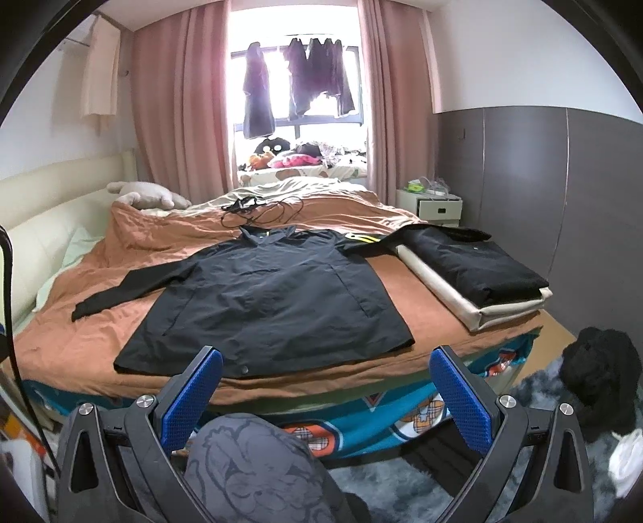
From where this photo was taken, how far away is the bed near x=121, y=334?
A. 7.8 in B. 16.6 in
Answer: B. 16.6 in
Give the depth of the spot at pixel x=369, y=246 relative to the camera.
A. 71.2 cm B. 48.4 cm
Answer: A. 71.2 cm
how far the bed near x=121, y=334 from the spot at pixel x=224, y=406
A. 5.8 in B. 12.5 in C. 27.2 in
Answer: B. 12.5 in
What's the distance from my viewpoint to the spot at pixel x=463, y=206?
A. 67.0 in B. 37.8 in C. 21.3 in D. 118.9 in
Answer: A. 67.0 in
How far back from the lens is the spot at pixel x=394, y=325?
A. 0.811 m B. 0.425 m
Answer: B. 0.425 m
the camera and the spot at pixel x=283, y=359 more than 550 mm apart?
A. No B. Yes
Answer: A. No
